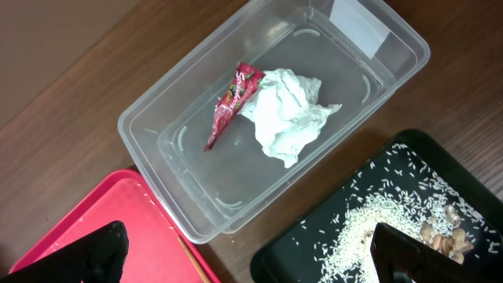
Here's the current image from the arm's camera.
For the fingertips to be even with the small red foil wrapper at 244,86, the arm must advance 28.2 cm.
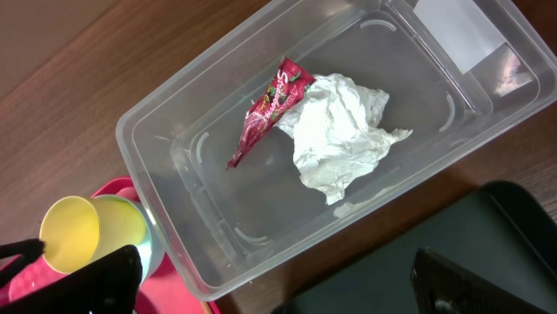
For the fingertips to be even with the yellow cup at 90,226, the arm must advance 15.6 cm.
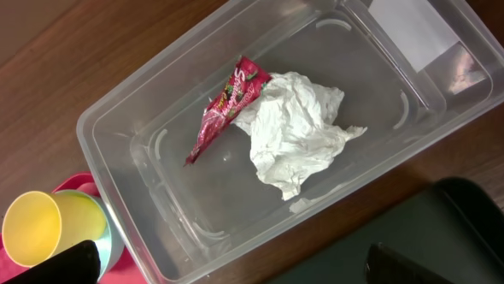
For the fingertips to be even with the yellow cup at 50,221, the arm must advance 17.4 cm.
